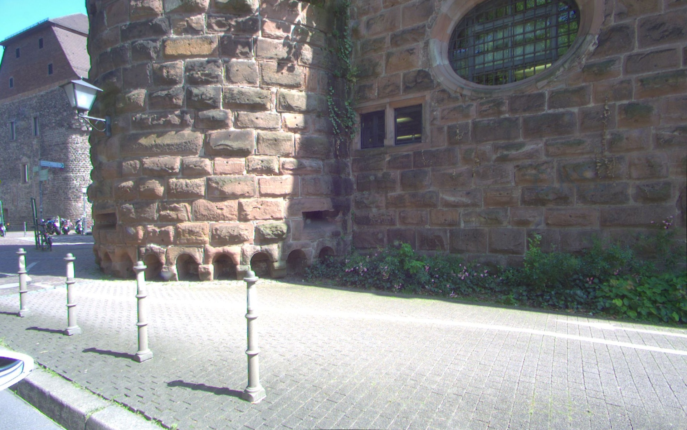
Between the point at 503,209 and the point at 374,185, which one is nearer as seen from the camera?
the point at 503,209

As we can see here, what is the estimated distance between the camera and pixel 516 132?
634cm

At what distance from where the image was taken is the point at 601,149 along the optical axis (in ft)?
18.7

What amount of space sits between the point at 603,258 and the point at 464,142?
294cm

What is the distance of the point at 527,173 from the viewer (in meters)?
6.25

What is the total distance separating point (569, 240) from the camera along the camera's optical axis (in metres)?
5.95

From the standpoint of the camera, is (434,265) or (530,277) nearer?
(530,277)

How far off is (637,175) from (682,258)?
1.32 meters

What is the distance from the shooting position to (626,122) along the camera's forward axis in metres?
5.55

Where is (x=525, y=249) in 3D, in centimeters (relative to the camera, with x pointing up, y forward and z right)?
(-49, 632, 326)

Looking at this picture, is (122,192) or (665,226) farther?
(122,192)

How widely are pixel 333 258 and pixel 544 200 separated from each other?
425cm

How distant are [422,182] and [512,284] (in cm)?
248

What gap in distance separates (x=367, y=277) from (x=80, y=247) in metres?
14.7

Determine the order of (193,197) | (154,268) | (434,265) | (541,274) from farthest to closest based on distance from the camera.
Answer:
(154,268)
(193,197)
(434,265)
(541,274)

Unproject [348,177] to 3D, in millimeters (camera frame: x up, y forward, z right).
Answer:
(973, 8004, 109)

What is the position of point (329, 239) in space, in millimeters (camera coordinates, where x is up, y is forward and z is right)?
(-383, 7657, -329)

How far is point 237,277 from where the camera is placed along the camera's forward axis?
22.9ft

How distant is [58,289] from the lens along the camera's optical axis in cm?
631

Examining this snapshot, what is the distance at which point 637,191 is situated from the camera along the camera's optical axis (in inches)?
217

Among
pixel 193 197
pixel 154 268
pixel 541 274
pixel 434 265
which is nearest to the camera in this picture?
pixel 541 274

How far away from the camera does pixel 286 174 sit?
710 cm

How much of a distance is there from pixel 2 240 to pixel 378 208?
72.2 feet
